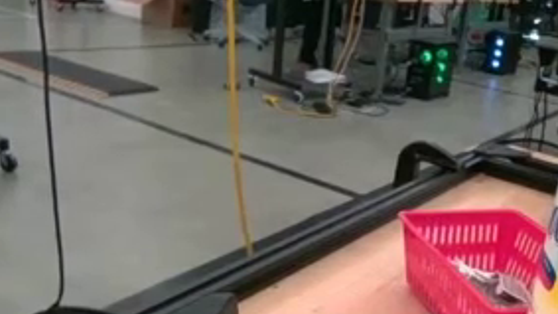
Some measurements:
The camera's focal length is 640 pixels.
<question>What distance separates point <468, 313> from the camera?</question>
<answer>~39.6 centimetres</answer>
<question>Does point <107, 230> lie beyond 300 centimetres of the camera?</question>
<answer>no</answer>
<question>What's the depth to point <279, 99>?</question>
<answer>~371.4 centimetres</answer>
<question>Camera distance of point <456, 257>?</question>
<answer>~50.1 centimetres</answer>
